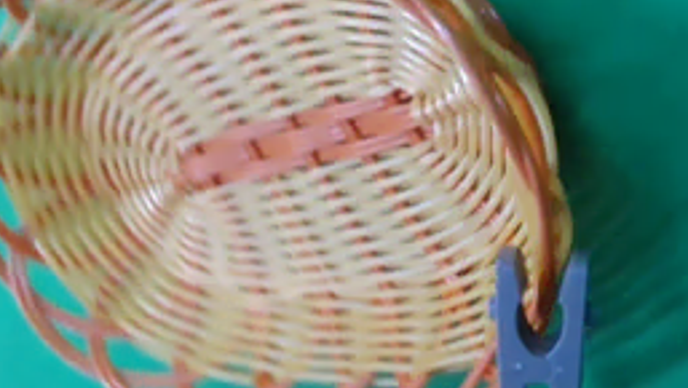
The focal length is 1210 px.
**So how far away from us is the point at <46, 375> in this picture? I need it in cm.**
50.9 centimeters

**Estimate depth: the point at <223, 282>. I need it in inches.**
13.7 inches

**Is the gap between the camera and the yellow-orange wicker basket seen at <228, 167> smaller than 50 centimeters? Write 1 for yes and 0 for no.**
1

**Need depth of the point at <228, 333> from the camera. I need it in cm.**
34.9 centimeters

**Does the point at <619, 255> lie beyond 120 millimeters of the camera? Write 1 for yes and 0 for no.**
1

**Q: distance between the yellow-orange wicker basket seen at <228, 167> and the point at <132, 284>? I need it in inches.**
2.1 inches

